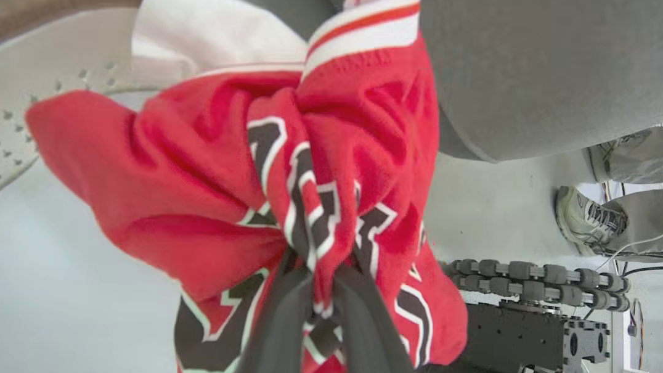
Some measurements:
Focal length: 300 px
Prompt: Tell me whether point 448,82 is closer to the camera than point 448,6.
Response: no

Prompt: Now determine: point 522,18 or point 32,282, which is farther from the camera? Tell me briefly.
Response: Comparing point 32,282 and point 522,18, the more distant object is point 522,18.

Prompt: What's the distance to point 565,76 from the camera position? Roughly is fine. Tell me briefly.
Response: Point 565,76 is at a depth of 24 centimetres.

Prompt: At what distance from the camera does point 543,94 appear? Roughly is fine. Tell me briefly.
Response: Seen from the camera, point 543,94 lies at a depth of 26 centimetres.

